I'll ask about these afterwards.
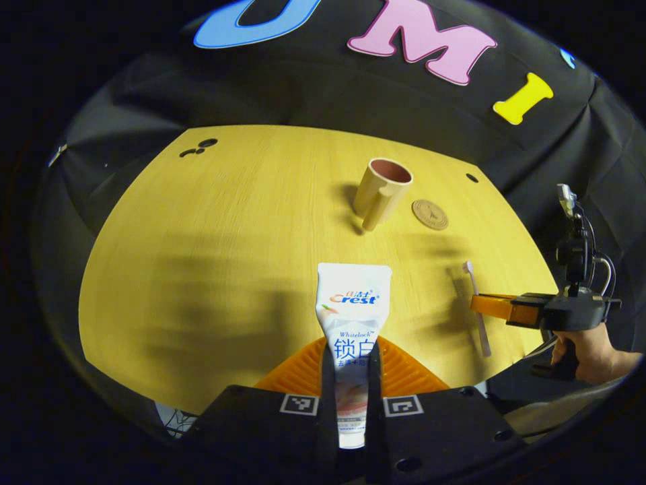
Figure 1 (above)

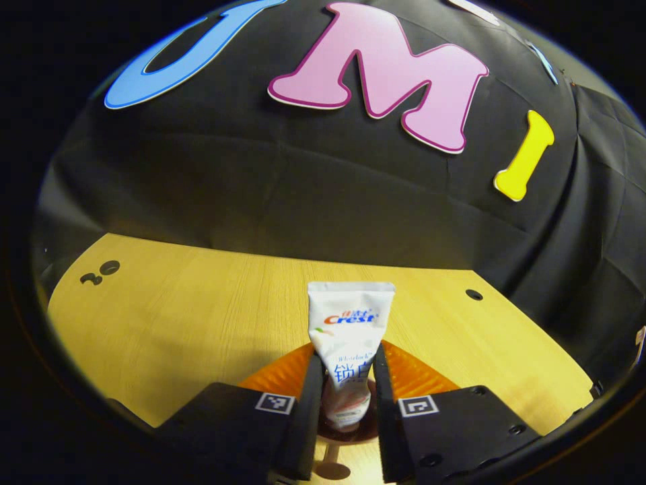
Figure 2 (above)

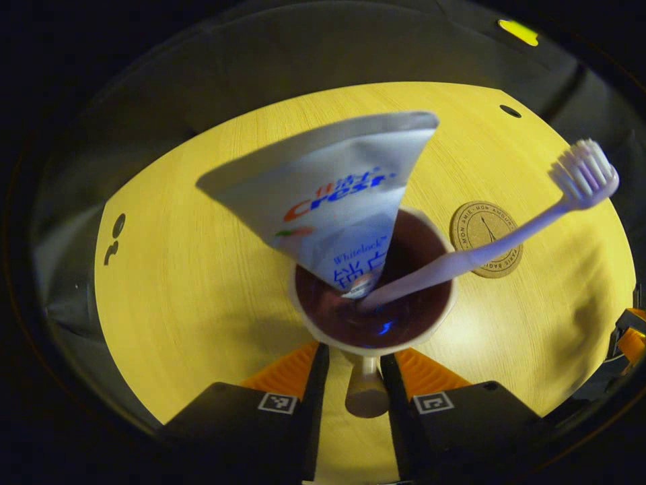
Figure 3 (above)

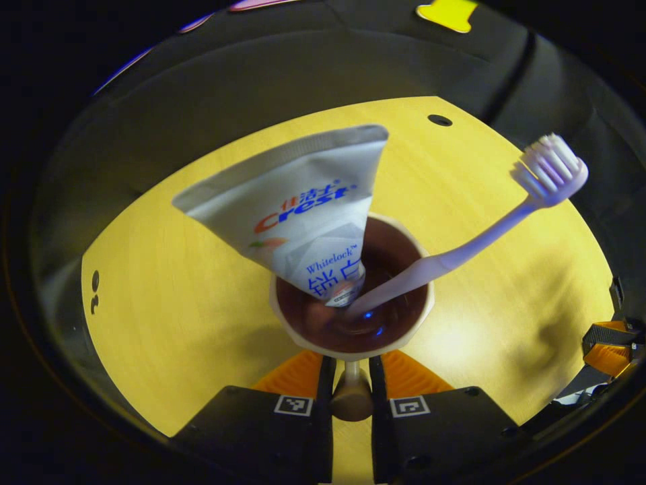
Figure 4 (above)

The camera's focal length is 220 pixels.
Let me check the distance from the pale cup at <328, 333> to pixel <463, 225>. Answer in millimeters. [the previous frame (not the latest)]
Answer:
187 mm
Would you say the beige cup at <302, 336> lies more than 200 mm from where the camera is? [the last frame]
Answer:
no
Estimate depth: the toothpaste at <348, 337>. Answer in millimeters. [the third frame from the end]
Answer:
110 mm, roughly.
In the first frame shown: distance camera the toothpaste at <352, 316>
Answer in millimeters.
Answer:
Maybe 123 mm.
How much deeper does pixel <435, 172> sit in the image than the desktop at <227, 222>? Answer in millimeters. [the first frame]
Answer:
Estimated 227 mm.
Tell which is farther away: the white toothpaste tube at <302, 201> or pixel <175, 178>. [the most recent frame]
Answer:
pixel <175, 178>
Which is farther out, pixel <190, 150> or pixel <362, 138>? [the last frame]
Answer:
Pixel <190, 150> is further away.
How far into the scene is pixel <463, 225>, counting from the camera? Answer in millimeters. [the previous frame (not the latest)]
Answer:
It's roughly 188 mm from the lens.
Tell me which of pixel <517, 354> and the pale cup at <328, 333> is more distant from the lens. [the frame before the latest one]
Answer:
Pixel <517, 354> is the more distant one.
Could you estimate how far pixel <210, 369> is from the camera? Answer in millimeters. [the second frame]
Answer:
185 mm or so.
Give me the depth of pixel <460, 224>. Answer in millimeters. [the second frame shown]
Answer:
I'd say 405 mm.
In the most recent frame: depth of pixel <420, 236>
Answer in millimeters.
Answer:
Maybe 236 mm.
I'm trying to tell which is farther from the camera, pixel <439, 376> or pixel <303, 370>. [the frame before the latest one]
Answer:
pixel <303, 370>
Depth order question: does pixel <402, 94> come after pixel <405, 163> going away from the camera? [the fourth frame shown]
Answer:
yes
